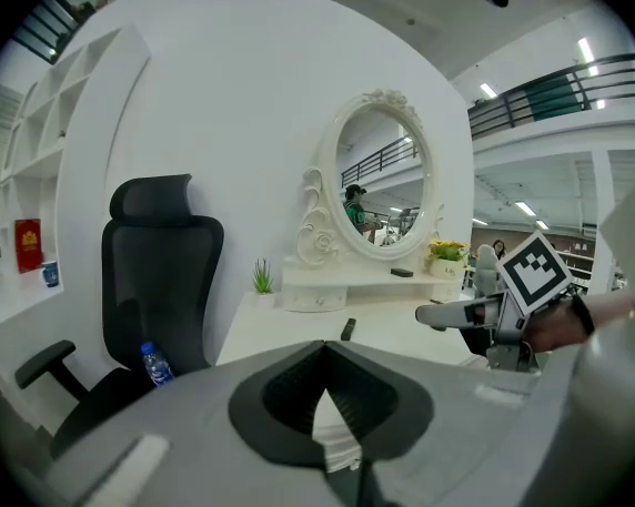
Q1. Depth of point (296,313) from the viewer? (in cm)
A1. 42.7cm

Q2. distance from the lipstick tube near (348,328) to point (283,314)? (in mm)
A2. 170mm

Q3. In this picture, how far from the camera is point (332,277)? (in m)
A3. 0.481m

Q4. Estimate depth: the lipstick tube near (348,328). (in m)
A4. 0.345m

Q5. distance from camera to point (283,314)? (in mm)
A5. 414mm

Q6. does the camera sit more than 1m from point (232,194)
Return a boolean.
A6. false

